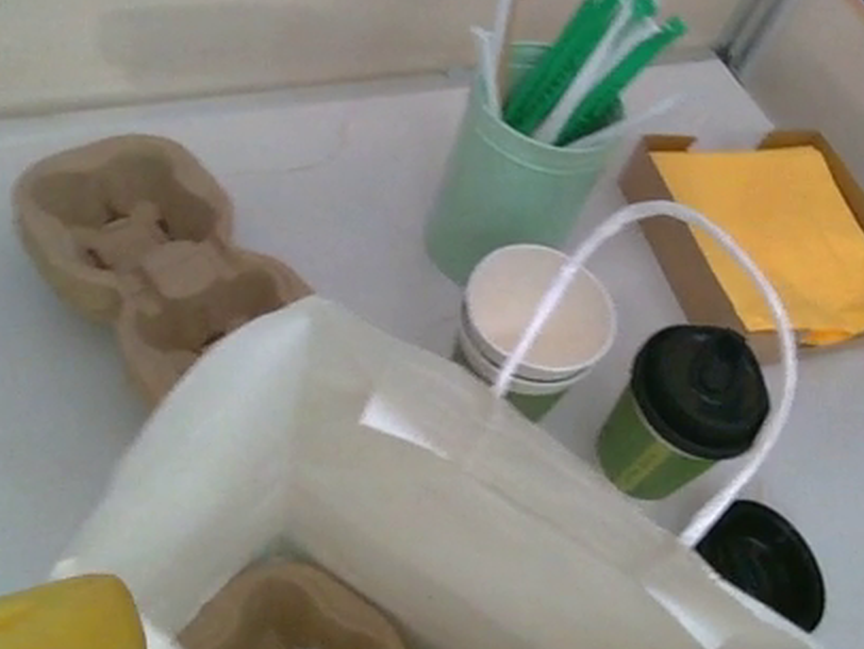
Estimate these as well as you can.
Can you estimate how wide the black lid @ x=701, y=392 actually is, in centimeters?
8.2 centimeters.

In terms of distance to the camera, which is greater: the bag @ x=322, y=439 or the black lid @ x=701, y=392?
The black lid.

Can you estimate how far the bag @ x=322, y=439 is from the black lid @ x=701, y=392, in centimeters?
23.1 centimeters.

